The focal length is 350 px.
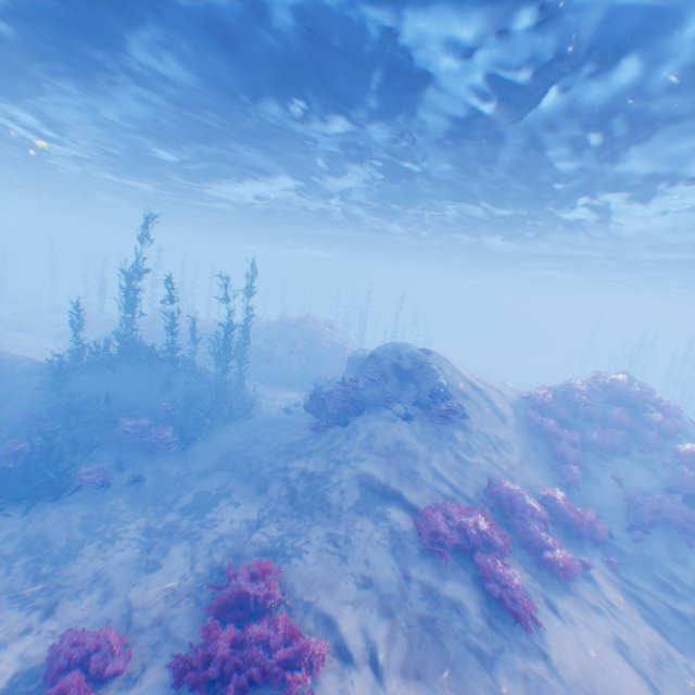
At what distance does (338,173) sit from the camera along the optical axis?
18.2 m

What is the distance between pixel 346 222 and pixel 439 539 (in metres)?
26.1

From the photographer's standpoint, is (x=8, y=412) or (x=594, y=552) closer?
(x=594, y=552)

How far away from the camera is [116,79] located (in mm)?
12125

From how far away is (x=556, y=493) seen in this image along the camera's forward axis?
36.2 ft

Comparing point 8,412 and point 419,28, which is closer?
point 419,28

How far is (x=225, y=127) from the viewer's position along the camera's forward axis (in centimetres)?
1468

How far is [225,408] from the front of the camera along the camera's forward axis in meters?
16.7

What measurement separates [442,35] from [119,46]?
9313 mm

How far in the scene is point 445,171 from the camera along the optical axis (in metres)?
16.0

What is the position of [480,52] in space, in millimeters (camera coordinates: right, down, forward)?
(3266, -7238, 8531)

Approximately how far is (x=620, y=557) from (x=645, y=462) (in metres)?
4.18

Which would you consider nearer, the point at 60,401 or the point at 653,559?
the point at 653,559

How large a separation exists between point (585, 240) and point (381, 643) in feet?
90.4

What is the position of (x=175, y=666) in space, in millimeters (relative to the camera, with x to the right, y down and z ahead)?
(-2966, 5492, 5988)

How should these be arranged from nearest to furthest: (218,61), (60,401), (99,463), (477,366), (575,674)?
1. (575,674)
2. (218,61)
3. (99,463)
4. (60,401)
5. (477,366)

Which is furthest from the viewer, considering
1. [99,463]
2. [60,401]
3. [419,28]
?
[60,401]

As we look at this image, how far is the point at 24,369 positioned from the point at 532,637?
63.0ft

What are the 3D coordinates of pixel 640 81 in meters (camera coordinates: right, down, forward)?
(7.38, -6.69, 8.76)

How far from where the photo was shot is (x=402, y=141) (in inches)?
540

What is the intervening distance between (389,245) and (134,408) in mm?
30868

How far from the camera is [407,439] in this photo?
11852mm

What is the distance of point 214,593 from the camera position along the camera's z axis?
26.2 ft
